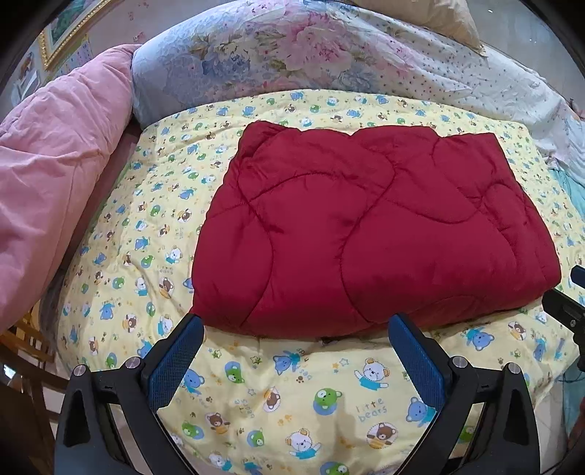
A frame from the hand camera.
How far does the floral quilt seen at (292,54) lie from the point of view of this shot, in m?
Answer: About 0.510 m.
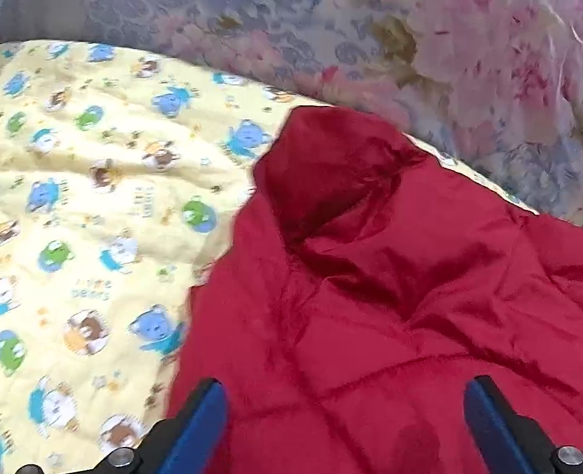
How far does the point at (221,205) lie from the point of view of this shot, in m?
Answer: About 0.323 m.
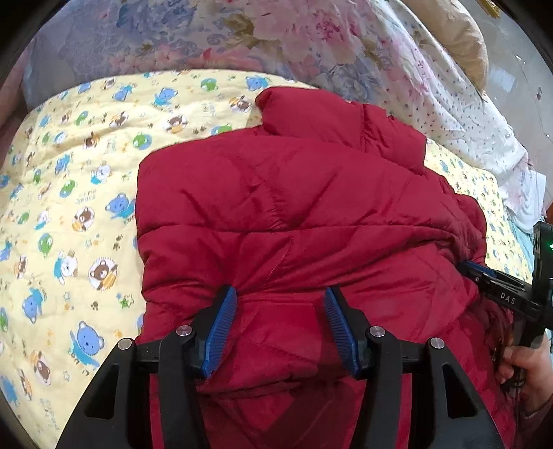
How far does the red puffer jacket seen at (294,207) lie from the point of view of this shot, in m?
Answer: About 0.127 m.
